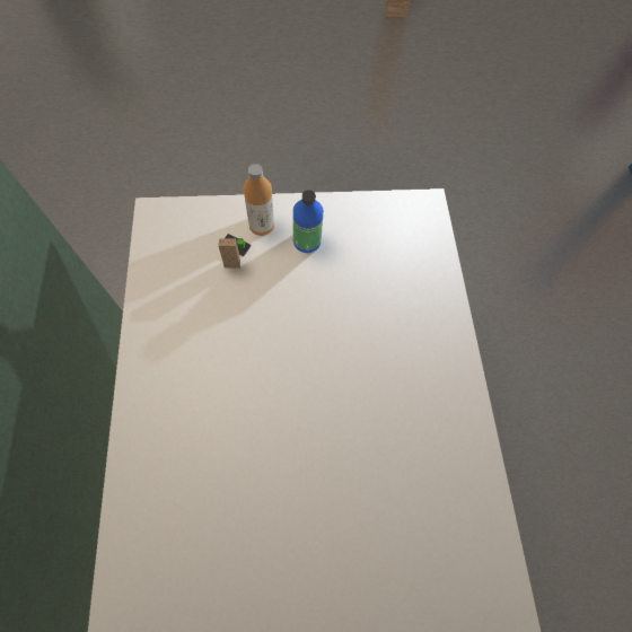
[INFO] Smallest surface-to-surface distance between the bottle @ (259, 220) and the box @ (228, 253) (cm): 8.3
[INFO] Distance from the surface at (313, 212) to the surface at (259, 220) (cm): 15.0
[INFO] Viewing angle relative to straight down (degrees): 24
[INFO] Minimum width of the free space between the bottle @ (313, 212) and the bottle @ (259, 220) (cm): 5.6
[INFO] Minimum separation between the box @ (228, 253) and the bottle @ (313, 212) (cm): 13.5
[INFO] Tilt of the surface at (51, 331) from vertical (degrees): 0
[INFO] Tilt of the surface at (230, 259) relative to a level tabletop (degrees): 90
